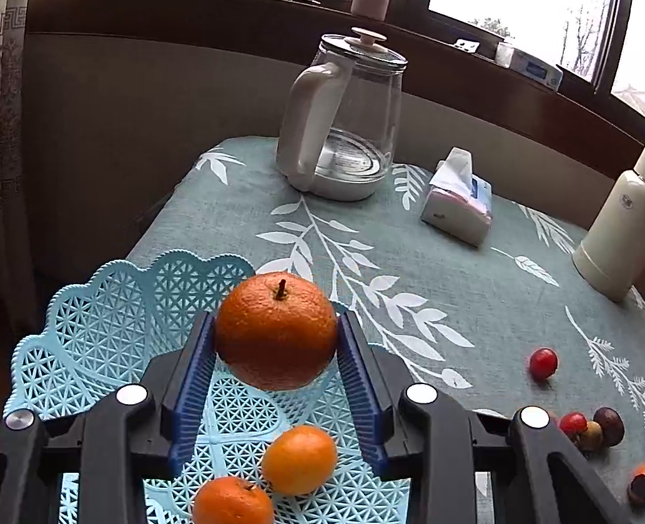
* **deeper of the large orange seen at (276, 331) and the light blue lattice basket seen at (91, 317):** The light blue lattice basket
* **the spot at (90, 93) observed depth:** 25.5 inches
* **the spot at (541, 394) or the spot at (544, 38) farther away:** The spot at (544, 38)
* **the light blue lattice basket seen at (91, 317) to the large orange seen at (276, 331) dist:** 5.7 inches
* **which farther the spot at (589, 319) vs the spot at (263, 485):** The spot at (589, 319)
